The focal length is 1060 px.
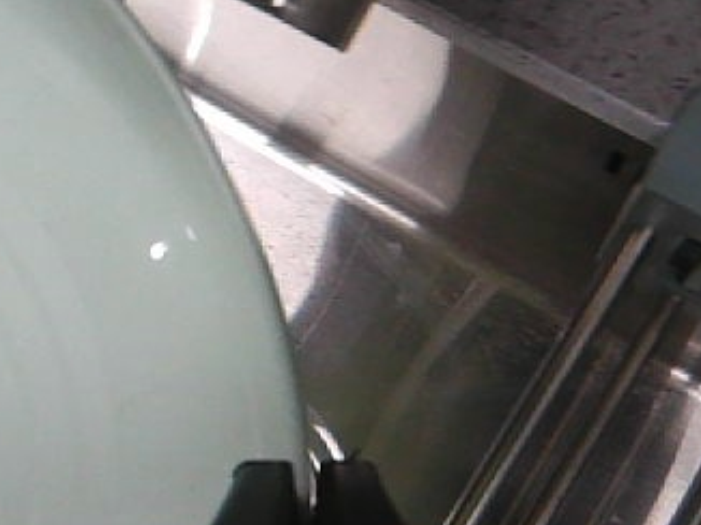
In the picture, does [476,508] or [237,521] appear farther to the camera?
[476,508]

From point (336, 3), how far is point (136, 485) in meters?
0.111

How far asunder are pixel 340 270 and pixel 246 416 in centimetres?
33.0

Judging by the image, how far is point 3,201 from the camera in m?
0.149

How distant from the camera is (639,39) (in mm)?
273

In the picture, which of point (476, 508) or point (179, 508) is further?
point (476, 508)

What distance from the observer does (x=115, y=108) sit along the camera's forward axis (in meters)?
0.143

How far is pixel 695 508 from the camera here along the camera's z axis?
309 mm

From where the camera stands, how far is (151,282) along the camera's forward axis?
5.66 inches

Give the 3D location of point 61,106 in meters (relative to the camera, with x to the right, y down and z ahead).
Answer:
(-0.040, -0.022, 0.146)

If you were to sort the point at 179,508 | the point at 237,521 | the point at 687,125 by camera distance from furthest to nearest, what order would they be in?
the point at 687,125 > the point at 179,508 > the point at 237,521

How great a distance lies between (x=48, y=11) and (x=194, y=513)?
0.070m

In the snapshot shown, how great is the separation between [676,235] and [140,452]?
0.166 meters

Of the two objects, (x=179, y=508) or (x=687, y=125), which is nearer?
(x=179, y=508)

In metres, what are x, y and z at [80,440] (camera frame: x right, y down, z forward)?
(-0.038, 0.025, 0.147)

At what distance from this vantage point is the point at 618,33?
10.78 inches

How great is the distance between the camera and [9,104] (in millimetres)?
148

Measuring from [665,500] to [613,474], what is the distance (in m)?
0.016

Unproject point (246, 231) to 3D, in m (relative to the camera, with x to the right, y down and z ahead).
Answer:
(-0.014, -0.004, 0.138)

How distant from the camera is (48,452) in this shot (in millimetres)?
148

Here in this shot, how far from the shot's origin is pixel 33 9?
0.143 metres

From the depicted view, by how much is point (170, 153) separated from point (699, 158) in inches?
6.33

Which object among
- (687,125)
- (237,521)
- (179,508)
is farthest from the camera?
(687,125)
